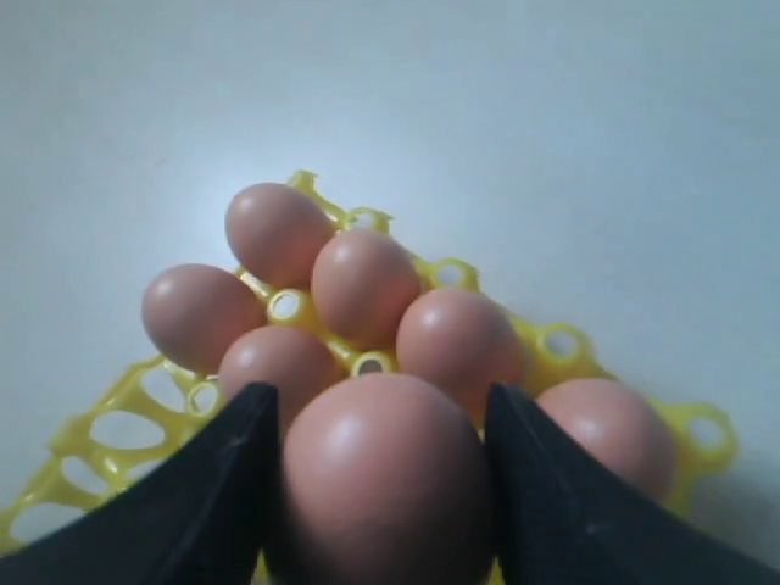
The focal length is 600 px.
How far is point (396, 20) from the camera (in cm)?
35.1
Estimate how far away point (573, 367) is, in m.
0.200
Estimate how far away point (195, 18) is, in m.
0.409
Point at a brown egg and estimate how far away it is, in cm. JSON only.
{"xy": [385, 502], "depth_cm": 9.2}
